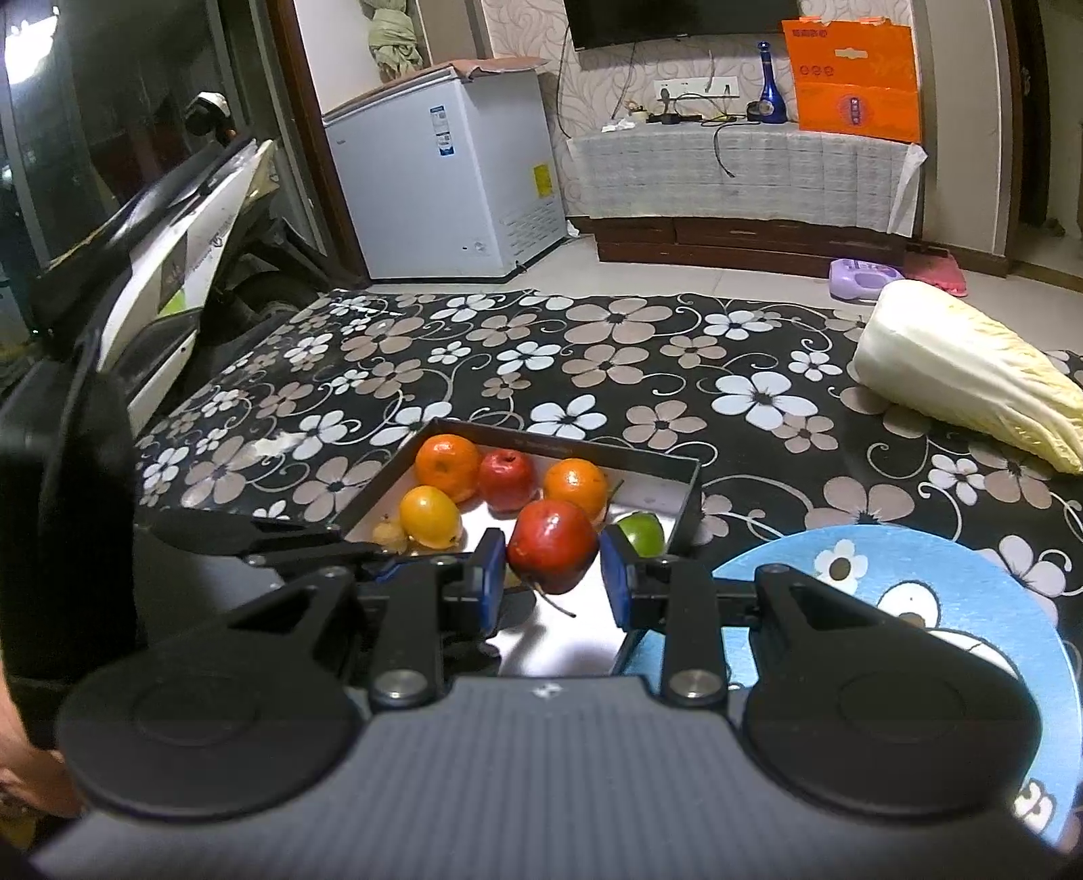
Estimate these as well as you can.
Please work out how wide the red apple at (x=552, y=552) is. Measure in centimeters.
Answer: roughly 2.6 centimeters
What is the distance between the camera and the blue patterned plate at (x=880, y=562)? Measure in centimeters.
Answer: roughly 18.8 centimeters
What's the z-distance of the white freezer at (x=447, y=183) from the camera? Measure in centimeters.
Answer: roughly 174.3 centimeters
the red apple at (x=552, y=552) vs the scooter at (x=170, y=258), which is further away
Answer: the scooter
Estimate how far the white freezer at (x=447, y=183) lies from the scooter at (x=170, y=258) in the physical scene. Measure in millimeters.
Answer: roughly 1141 millimeters
